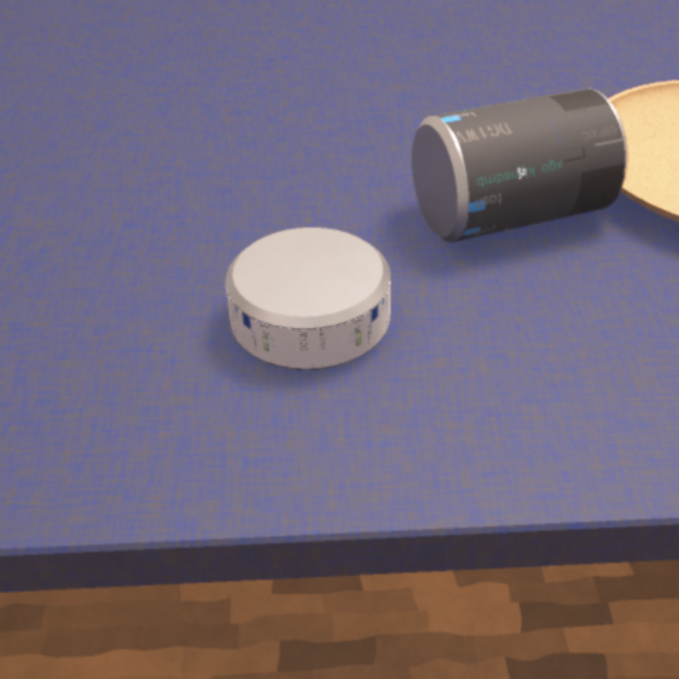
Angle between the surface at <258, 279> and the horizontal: 0°
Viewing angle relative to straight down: 49°
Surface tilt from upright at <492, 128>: 71°
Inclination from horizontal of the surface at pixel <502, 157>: 48°
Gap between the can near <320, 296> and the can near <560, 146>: 54 mm
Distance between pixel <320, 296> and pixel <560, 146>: 170 mm
